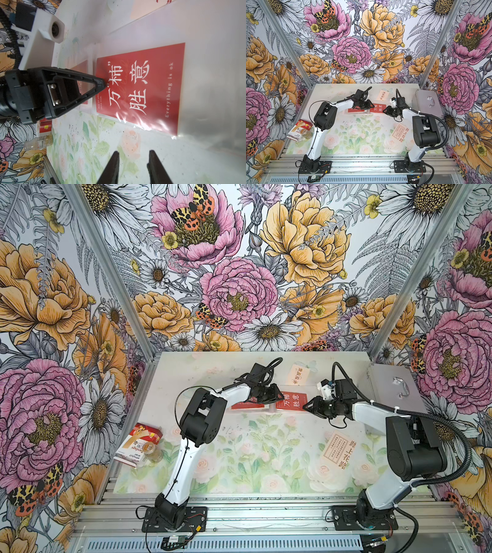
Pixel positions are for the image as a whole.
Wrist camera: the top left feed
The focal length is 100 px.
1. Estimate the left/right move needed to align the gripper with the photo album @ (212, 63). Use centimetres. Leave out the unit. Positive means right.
+8
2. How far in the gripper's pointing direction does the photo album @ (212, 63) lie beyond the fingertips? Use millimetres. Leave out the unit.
42
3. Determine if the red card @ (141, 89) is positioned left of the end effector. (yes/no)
no
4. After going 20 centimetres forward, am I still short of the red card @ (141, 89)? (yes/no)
no
